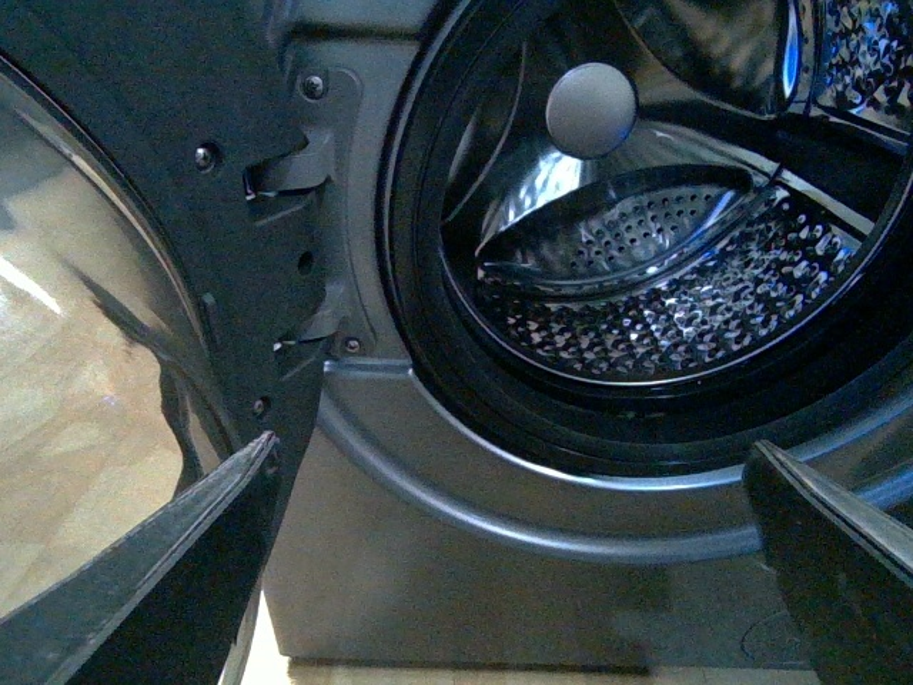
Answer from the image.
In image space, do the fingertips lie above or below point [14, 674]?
above
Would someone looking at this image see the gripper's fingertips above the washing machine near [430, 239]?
no
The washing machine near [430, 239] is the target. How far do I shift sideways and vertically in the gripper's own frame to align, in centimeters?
left: 2 cm; down: 4 cm
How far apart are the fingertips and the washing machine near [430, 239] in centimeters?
24 cm
